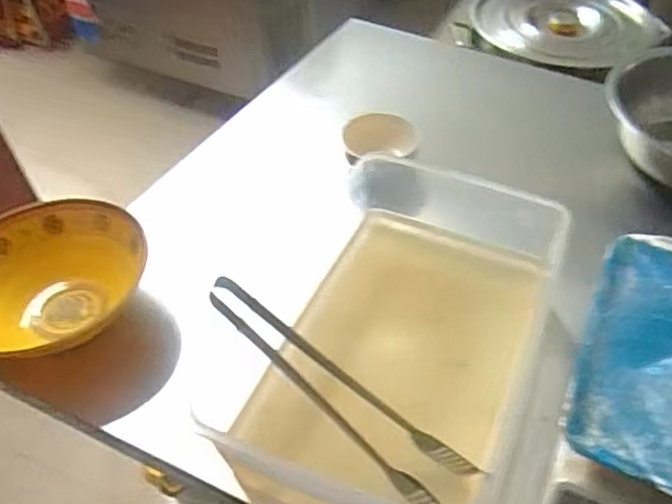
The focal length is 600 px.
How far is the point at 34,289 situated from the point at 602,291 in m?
0.570

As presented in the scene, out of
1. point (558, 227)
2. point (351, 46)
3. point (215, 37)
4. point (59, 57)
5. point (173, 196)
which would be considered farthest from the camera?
point (59, 57)

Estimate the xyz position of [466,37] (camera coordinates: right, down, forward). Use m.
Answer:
(0.260, -0.424, 1.146)

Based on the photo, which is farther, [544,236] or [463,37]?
[463,37]

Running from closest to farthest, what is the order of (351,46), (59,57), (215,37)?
(351,46), (215,37), (59,57)

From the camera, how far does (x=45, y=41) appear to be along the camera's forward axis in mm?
2452

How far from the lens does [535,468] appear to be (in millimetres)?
542

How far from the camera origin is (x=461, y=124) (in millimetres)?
1002

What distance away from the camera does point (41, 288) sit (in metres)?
0.672

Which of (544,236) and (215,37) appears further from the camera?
(215,37)

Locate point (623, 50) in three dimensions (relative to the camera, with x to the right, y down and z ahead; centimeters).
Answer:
(52.2, -36.6, 101.8)

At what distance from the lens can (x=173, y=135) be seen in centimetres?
236.2

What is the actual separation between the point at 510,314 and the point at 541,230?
10.1cm

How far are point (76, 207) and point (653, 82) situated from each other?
0.791 metres

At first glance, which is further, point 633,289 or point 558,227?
point 558,227

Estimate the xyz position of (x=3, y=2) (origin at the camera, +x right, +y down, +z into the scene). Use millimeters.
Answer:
(-1200, -918, 2371)

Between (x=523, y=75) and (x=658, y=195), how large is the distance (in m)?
0.290

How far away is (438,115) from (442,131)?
0.095ft

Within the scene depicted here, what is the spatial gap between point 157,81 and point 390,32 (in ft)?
4.687

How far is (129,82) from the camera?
2328mm

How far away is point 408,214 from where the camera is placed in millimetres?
714

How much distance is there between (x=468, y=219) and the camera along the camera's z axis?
26.82 inches

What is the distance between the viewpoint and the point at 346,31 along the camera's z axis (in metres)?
1.032
